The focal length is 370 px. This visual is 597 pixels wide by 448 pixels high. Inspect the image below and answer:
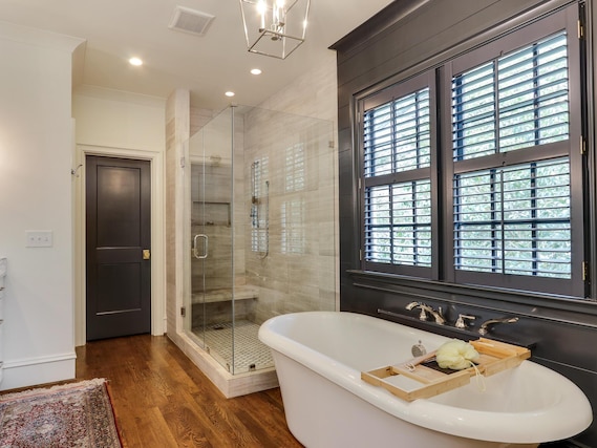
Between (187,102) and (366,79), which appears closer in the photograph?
(366,79)

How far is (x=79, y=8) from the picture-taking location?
2560mm

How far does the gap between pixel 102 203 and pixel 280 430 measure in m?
3.11

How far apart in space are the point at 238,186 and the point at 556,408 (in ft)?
9.09

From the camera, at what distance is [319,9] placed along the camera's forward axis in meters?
2.64

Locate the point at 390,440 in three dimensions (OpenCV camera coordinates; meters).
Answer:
(0.37, 0.87, 1.51)

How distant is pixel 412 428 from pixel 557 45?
1830 millimetres

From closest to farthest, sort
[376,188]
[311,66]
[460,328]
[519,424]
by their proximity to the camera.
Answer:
[519,424] < [460,328] < [376,188] < [311,66]

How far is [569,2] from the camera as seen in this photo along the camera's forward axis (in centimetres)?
176

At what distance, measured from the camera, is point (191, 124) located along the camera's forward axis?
15.1 feet

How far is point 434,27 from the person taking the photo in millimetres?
2402

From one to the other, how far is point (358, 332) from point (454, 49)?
75.0 inches

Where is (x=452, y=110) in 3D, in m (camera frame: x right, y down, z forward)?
(0.92, -0.68, 2.28)

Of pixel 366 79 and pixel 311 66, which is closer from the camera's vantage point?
pixel 366 79

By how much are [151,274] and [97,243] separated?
0.68 meters

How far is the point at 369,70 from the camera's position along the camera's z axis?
288 centimetres

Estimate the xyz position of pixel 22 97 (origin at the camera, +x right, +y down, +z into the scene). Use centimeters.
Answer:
(-213, -98, 281)

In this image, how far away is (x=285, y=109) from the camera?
402cm

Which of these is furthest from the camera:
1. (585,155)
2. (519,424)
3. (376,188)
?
(376,188)

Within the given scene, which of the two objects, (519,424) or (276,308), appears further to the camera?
(276,308)

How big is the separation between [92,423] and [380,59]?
10.4ft

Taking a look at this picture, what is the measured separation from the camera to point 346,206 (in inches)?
122

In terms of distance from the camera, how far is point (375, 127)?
286 centimetres
